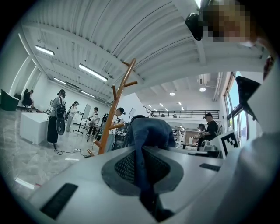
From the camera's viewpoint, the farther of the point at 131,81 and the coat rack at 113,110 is the point at 131,81.
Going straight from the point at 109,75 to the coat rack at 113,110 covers 2.20 metres.
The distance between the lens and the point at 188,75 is 1.35 metres.
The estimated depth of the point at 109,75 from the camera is 1.95 metres.
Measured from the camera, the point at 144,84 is 2.27 metres away.
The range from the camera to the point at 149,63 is 1.64 metres.
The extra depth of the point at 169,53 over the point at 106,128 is 0.87 metres.
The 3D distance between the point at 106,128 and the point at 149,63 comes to 2.04 metres.
